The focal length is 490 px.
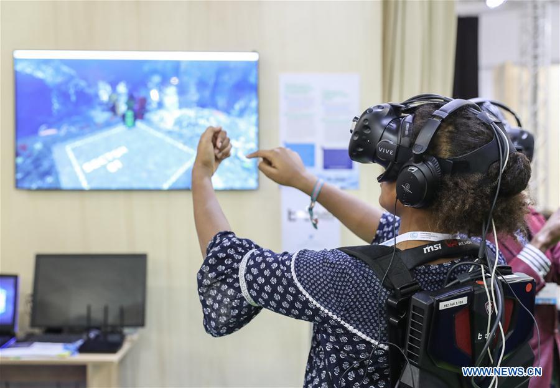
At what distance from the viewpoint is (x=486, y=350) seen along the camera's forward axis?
3.09ft

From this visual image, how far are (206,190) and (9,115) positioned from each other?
192 cm

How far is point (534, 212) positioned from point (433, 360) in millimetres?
1129

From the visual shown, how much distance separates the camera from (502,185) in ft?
3.15

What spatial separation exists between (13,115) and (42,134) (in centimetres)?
20

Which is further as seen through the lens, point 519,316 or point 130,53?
point 130,53

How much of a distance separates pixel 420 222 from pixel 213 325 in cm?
50

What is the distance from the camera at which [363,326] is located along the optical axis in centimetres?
98

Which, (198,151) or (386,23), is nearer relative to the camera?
(198,151)

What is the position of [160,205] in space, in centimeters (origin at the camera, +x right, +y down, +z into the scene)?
(-64, 6, 263)

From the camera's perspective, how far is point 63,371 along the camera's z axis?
255 cm

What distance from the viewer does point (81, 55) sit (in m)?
2.58

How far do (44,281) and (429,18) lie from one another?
2556 mm

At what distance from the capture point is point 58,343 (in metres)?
2.33

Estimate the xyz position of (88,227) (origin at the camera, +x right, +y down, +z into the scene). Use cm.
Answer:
(-103, 18, 264)

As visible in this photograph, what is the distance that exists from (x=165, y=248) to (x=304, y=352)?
942 mm

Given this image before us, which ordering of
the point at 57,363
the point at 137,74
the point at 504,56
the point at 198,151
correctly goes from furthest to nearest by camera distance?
the point at 504,56
the point at 137,74
the point at 57,363
the point at 198,151

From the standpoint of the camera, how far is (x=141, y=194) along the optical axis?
262 cm

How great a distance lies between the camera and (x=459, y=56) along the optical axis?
4332mm

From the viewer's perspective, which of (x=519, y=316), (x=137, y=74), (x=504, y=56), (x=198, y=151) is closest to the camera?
(x=519, y=316)

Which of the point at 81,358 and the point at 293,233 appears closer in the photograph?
the point at 81,358

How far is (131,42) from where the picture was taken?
2600mm

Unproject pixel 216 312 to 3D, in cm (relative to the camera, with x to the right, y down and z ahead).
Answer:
(-14, 26, 108)
